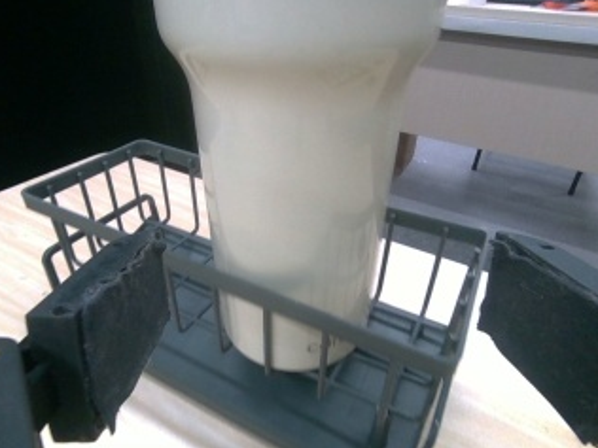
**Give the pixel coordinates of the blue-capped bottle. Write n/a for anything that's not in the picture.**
n/a

**Please report the distance between the lens and the surface at (388, 157). [inches] Use a full sentence.**
By my estimate, the surface at (388, 157) is 6.1 inches from the camera.

**Tell me the distance from the camera to the tumbler located at (294, 186). [inches] Use a full sentence. Write n/a for anything that's not in the picture.**
The distance from the camera to the tumbler located at (294, 186) is 5.5 inches.

